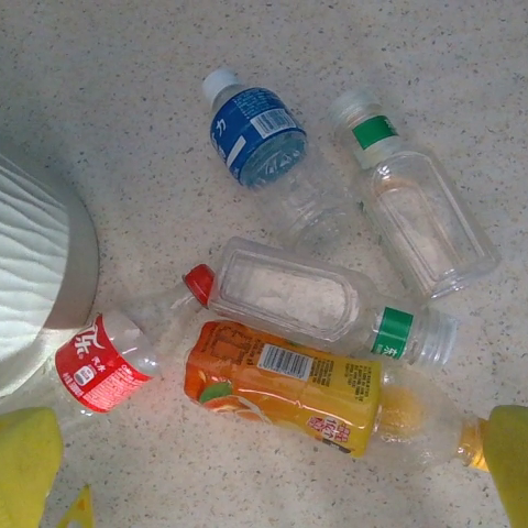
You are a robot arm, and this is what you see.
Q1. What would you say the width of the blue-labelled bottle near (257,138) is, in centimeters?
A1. 6.1

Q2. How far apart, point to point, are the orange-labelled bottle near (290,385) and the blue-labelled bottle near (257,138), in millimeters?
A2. 170

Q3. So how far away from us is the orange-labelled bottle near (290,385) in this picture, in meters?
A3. 0.270

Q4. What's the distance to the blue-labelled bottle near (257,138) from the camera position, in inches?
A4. 11.9

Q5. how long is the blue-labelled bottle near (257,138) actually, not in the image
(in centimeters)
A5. 16.8

